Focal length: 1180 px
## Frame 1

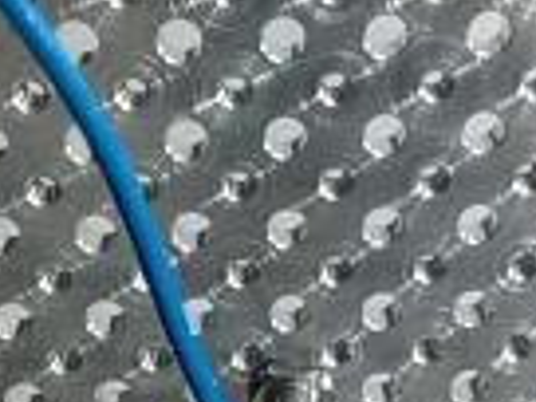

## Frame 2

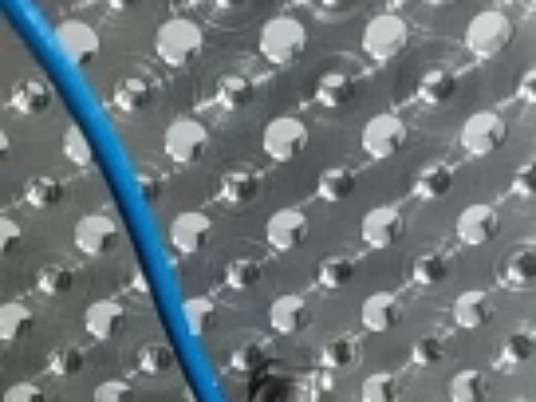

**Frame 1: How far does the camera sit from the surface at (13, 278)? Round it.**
I'd estimate 25 centimetres.

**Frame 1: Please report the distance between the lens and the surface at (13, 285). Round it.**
About 25 centimetres.

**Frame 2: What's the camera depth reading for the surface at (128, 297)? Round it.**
Depth: 25 centimetres.

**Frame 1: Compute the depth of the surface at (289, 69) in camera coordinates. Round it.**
Maybe 23 centimetres.

